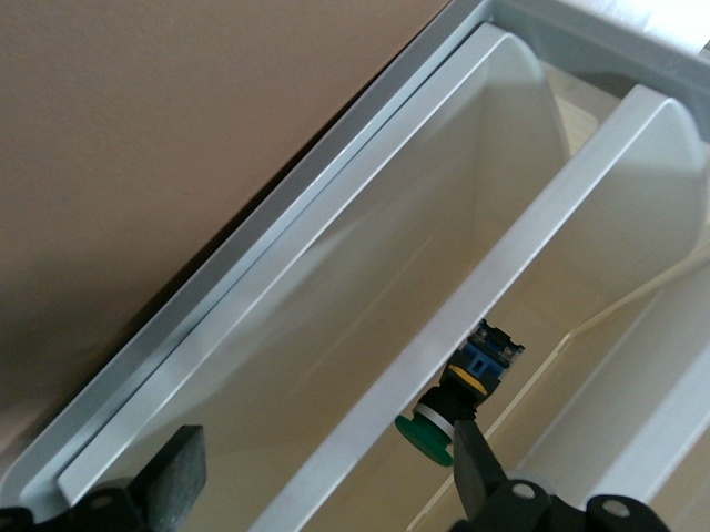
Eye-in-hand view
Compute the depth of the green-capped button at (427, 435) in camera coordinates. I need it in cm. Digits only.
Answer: 22.8
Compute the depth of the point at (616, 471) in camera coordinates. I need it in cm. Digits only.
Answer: 12.4
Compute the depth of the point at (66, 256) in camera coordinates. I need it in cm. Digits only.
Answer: 12.5
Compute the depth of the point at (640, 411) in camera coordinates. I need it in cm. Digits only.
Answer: 13.6
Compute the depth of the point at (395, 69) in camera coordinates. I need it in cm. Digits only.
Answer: 17.1
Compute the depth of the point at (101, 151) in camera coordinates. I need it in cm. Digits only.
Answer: 11.2
